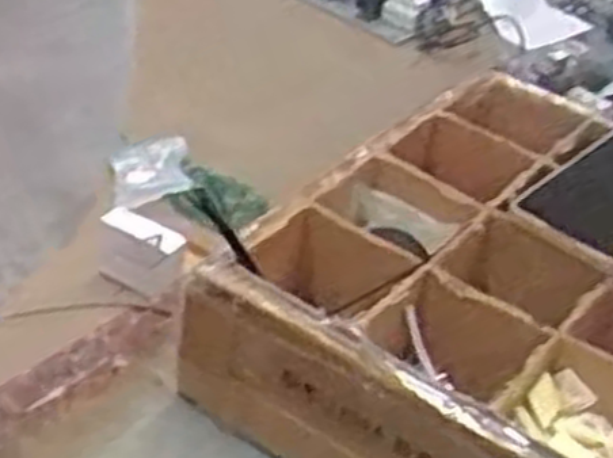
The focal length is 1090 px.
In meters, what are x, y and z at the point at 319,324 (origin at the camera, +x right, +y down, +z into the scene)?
(0.007, 0.050, 0.561)

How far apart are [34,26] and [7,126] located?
0.03 meters

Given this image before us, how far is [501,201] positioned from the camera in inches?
26.26

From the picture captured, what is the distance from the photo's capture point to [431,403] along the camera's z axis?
53.8 centimetres

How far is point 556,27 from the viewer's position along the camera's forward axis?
230.7 cm

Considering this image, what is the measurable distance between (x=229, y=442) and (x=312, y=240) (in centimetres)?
13.1

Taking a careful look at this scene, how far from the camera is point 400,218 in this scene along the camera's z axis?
2.204 ft

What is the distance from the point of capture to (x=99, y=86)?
237 mm

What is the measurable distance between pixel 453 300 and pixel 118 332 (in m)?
0.22

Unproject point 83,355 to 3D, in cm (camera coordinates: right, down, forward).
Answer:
(-13.8, 7.8, 66.7)

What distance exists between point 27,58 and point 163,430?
1.419ft

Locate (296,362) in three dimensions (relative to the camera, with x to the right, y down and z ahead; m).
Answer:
(-0.005, 0.071, 0.575)

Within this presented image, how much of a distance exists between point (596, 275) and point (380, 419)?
0.546 feet

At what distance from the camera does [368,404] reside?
556 millimetres

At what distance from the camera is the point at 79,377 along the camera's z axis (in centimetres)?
65.6

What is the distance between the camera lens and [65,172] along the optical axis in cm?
24.1

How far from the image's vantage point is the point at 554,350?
1.902 ft

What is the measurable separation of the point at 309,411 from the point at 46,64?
38.6cm
